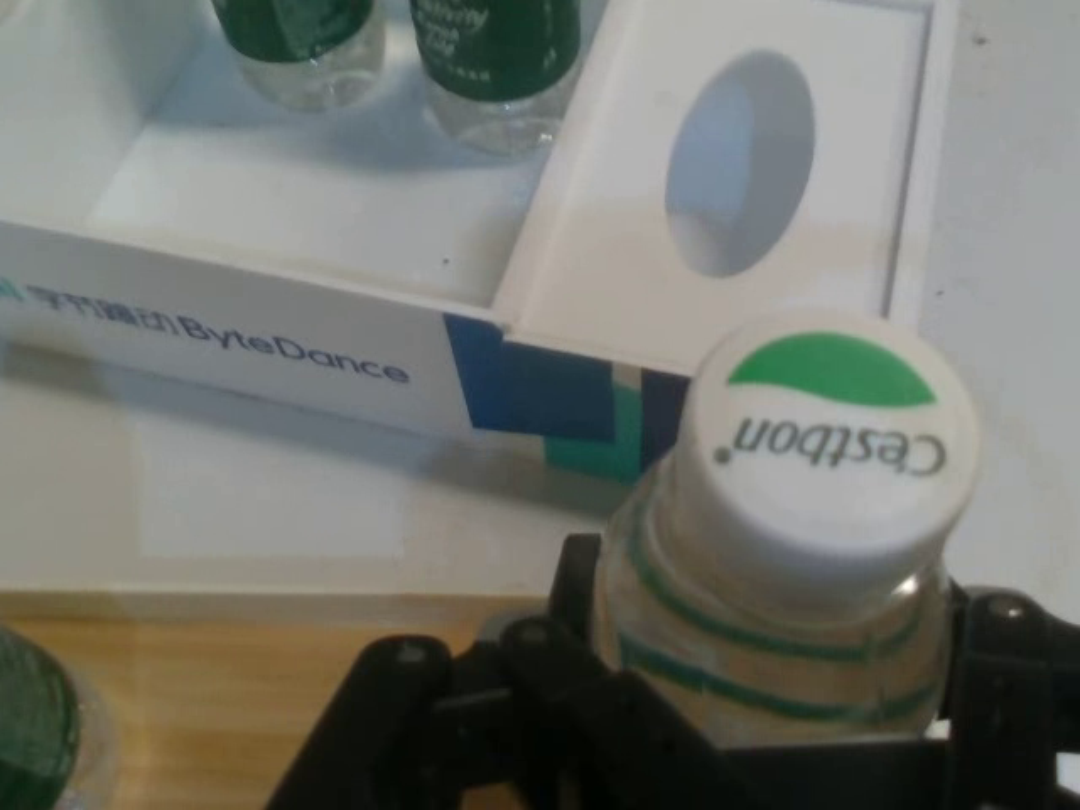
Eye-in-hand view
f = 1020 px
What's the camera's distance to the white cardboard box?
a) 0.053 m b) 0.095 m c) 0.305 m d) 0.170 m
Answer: c) 0.305 m
